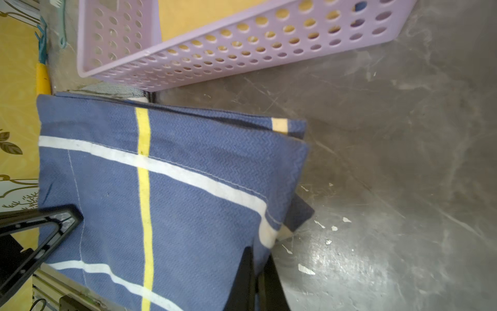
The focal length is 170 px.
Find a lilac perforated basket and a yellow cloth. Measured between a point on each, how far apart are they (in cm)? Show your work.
Lilac perforated basket: pixel (283, 31), depth ≈ 13.2 cm
Yellow cloth: pixel (183, 15), depth ≈ 22.8 cm
Gap across the image ≈ 14.1 cm
Depth gap = 22.8 - 13.2 = 9.6 cm
Total distance = √(gap across the image² + depth gap²) = √(14.1² + 9.6²) = 17.1 cm
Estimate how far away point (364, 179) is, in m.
0.152
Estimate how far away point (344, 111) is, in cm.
16.0
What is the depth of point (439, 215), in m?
0.130
